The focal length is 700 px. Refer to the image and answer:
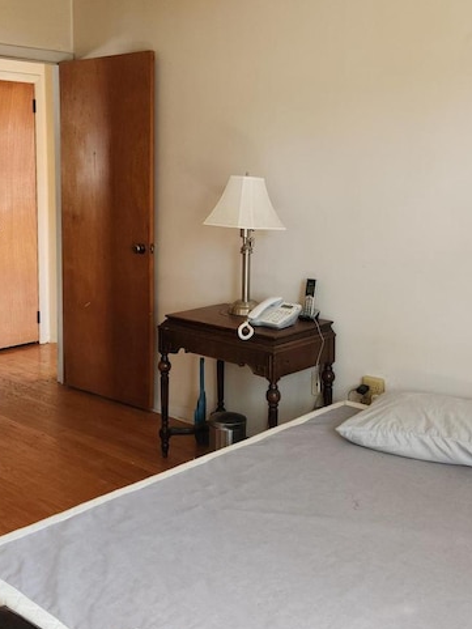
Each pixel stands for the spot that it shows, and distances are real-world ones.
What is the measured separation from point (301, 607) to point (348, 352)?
1719mm

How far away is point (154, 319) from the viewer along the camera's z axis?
405cm

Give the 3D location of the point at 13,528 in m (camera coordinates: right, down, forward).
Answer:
(-0.89, 0.85, 2.82)

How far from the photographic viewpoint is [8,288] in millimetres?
5509

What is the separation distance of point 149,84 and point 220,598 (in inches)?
112

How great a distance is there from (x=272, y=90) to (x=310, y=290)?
98 cm

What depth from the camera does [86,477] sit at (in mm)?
3314

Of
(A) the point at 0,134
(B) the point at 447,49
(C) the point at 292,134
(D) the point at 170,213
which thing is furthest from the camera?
(A) the point at 0,134

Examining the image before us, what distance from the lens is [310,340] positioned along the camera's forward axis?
318cm

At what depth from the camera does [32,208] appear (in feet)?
18.3

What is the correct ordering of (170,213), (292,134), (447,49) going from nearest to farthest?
(447,49) → (292,134) → (170,213)

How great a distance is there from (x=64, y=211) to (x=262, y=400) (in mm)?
1773

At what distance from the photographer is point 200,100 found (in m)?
3.65

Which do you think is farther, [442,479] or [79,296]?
[79,296]

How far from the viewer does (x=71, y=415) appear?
413 cm

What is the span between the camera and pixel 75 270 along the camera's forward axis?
173 inches

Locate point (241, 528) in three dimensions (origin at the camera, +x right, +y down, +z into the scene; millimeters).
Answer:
(9, 586, 2027)

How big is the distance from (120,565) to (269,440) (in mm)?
978

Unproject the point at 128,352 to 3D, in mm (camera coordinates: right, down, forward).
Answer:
(-643, 222, 4202)

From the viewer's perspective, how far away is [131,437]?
3.82m

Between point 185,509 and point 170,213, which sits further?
point 170,213

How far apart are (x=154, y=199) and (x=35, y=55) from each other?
1.20 metres

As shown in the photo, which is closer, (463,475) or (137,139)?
(463,475)
